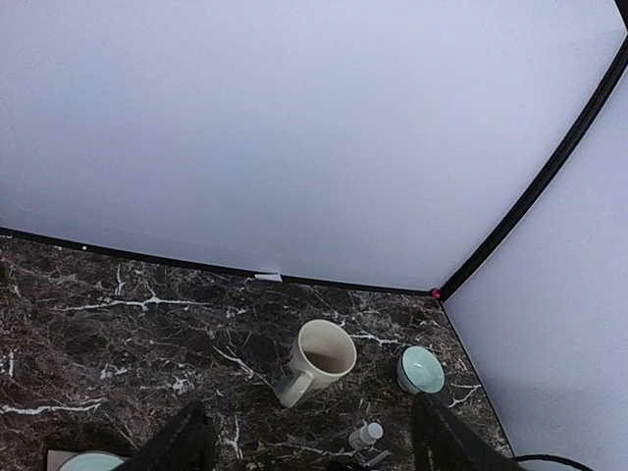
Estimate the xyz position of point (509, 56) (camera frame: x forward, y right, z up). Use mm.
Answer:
(496, 389, 344)

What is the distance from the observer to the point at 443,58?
19.14 inches

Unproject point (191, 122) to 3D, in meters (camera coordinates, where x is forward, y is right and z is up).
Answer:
(0.478, -0.175, 0.176)

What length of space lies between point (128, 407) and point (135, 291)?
0.692 ft

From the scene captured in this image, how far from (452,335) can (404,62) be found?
691mm

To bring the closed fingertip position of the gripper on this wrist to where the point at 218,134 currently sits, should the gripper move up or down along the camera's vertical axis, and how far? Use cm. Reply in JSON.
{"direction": "up", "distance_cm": 21.5}

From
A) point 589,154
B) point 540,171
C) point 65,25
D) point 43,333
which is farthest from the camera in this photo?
point 540,171

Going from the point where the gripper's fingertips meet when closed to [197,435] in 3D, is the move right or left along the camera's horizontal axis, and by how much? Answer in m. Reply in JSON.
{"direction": "left", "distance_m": 0.030}

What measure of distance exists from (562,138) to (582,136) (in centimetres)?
5.7

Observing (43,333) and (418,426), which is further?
(43,333)

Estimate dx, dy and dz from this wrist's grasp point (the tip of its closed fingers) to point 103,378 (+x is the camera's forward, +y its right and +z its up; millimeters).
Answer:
(305, -295, -151)

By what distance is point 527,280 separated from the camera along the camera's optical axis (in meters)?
0.744

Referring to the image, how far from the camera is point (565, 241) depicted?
657mm

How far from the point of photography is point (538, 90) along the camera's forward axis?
0.558m

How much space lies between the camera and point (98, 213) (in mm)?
537

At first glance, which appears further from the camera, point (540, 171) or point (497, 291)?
point (497, 291)

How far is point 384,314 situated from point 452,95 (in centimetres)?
50.7

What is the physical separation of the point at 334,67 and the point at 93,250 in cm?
53.1

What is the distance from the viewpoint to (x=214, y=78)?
0.441 m

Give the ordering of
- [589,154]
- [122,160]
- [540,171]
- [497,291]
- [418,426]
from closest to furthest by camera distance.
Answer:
[418,426] → [122,160] → [589,154] → [540,171] → [497,291]

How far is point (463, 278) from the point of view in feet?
3.017

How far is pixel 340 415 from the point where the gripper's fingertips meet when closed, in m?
0.503

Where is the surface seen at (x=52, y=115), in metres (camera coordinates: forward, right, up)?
(0.397, -0.394, 0.189)

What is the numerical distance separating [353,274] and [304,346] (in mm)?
350

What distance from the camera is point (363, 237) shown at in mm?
737

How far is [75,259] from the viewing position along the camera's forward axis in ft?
1.683

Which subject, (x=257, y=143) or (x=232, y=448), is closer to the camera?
(x=232, y=448)
